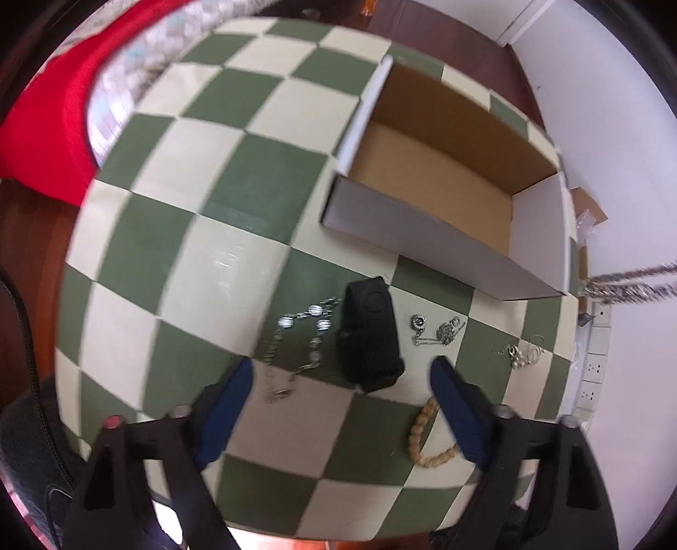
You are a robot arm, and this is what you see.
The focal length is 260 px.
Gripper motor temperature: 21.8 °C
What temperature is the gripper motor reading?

21.8 °C

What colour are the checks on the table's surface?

The checks are green and cream.

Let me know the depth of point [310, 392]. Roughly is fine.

~161 millimetres

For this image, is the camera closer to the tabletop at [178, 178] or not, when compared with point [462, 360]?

yes

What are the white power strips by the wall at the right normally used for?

They are used to plug in several electrical devices at once.

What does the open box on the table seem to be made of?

Cardboard

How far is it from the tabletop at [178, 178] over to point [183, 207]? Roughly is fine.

~27 millimetres

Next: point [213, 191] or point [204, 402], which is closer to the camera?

point [204, 402]

